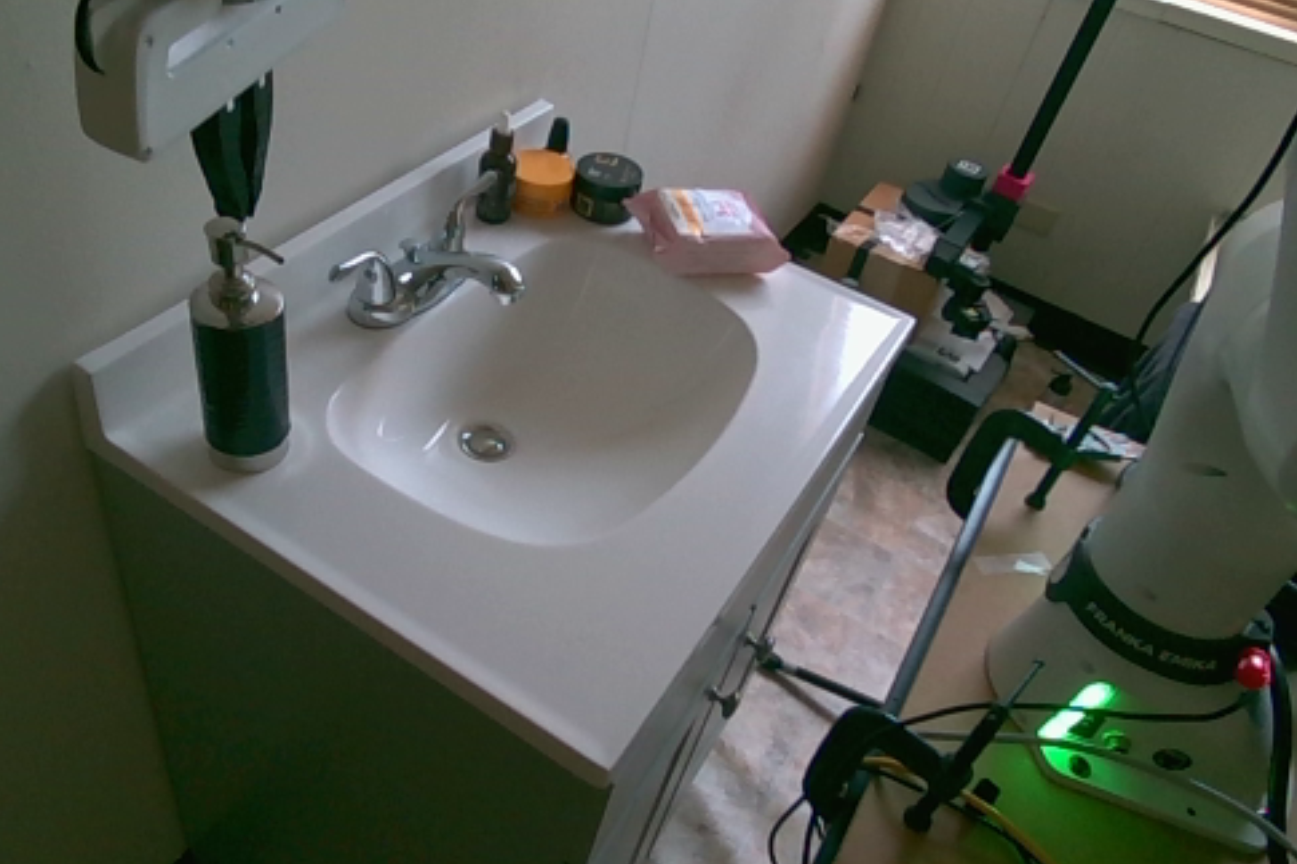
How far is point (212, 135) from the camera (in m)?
0.600
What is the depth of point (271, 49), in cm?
59.4
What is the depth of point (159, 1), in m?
0.493
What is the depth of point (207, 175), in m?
0.634
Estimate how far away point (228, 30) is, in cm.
55.0
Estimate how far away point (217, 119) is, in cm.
58.8
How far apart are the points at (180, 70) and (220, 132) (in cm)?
7.0
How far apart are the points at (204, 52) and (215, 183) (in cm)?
11.1
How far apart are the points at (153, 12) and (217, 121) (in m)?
0.101
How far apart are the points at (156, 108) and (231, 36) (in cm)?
6.3
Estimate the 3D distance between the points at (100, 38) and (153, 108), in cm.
4.2
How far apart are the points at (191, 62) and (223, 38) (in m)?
0.027
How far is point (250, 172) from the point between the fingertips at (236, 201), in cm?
2.3
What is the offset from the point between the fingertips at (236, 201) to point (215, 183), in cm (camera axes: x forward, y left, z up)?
-3.1, 0.4, 0.5
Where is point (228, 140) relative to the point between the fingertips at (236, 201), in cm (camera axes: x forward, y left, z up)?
-6.0, -1.4, 2.3
